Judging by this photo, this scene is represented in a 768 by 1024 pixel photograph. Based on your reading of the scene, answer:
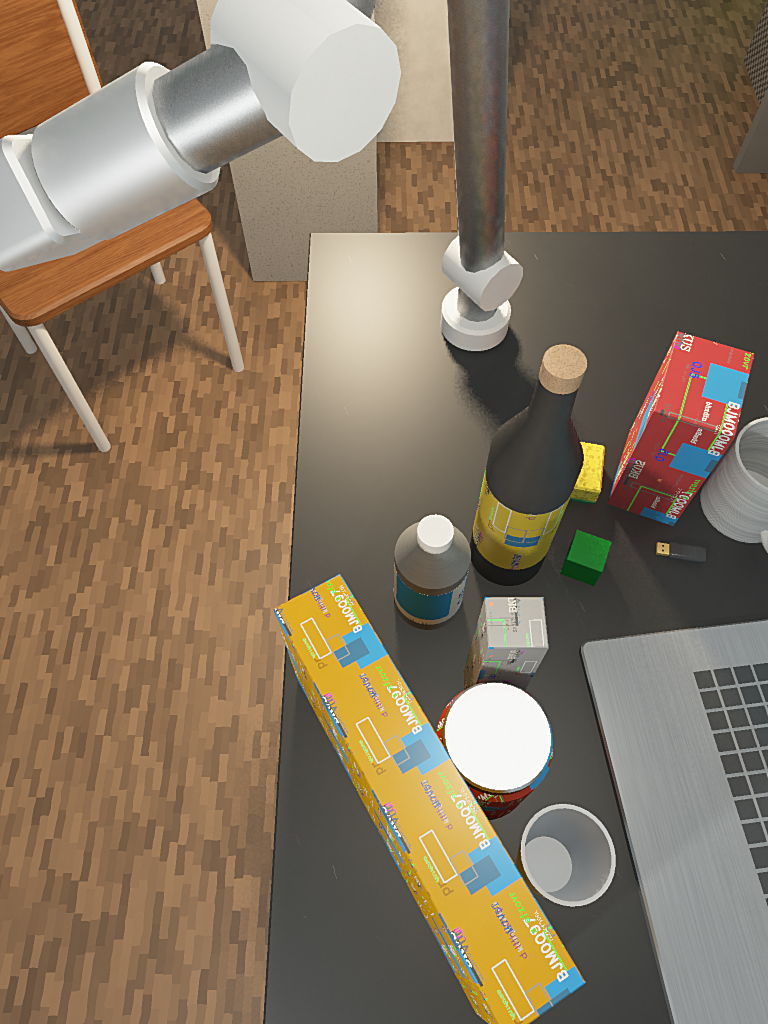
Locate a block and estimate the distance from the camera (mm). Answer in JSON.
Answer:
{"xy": [586, 558], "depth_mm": 760}

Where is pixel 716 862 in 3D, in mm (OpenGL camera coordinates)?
(276, -291, -653)

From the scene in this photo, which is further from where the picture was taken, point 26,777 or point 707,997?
point 26,777

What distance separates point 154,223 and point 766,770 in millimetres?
1431

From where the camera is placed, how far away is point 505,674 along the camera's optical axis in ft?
2.031

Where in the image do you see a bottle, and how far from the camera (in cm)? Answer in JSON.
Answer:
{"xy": [530, 475], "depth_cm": 61.3}

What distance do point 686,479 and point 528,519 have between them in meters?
0.188

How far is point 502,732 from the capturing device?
0.587 m

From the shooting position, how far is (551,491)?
0.621 m

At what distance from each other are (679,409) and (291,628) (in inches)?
15.12

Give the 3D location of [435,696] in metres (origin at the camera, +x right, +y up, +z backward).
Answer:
(0.048, -0.172, -0.732)

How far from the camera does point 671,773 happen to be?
687 millimetres

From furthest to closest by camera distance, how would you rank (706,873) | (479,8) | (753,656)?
1. (753,656)
2. (706,873)
3. (479,8)

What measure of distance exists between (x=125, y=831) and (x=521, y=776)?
1.133 meters

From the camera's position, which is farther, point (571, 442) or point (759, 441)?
point (759, 441)

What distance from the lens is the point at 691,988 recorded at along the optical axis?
0.610 meters

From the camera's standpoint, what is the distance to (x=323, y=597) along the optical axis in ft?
1.914

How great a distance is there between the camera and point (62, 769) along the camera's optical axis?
1.513m

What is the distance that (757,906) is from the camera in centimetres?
63.7
